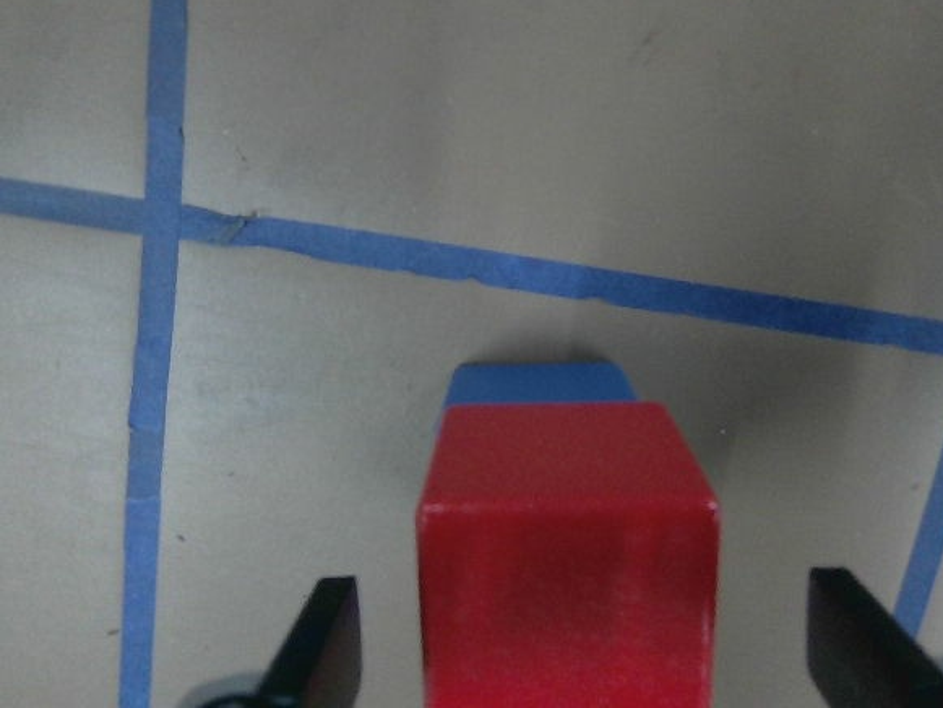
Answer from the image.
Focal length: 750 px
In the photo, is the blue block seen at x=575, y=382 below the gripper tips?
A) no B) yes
A
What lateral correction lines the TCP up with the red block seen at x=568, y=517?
Left 4 mm.
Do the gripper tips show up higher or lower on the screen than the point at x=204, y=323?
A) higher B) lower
B
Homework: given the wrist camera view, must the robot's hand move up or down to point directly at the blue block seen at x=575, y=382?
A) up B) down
A
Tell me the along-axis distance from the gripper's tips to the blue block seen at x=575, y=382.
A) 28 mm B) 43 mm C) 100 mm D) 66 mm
B
